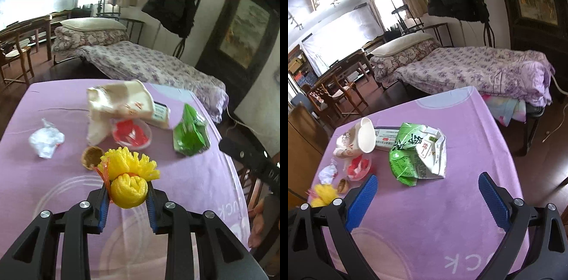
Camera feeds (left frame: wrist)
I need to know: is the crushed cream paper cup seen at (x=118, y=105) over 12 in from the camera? Nope.
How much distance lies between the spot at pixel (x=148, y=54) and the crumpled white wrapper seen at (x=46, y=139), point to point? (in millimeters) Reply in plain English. A string stretched from the spot at pixel (x=148, y=54) to the crumpled white wrapper seen at (x=46, y=139) would measure 1289 mm.
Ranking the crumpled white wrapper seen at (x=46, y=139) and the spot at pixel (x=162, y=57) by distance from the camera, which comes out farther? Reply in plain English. Measured from the camera, the farther of the crumpled white wrapper seen at (x=46, y=139) and the spot at pixel (x=162, y=57) is the spot at pixel (x=162, y=57).
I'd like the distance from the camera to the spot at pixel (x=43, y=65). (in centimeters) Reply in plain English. In camera coordinates, the spot at pixel (x=43, y=65) has a depth of 120.1 cm.
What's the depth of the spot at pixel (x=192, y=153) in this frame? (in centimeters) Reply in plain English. The camera is separated from the spot at pixel (x=192, y=153) by 20.0 cm.
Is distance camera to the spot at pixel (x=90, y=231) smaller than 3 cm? Nope.
